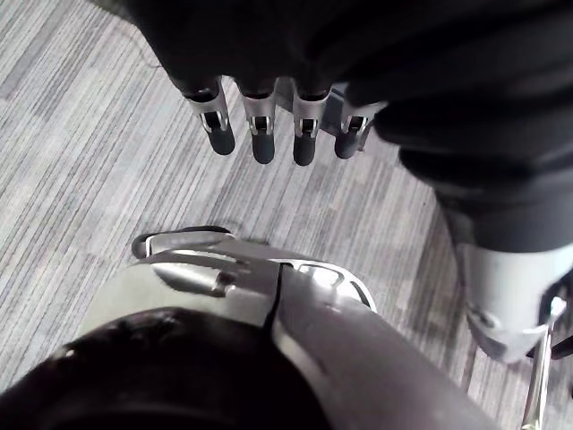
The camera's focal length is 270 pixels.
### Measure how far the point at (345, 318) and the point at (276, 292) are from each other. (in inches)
~1.6 inches

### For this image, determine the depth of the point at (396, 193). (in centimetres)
It's 65.1 centimetres away.

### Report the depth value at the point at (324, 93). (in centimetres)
That's 12.0 centimetres.

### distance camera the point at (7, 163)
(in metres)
Approximately 0.463 metres.

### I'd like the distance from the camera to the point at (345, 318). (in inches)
I'd estimate 5.2 inches.

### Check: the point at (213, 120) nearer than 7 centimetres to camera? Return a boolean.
false

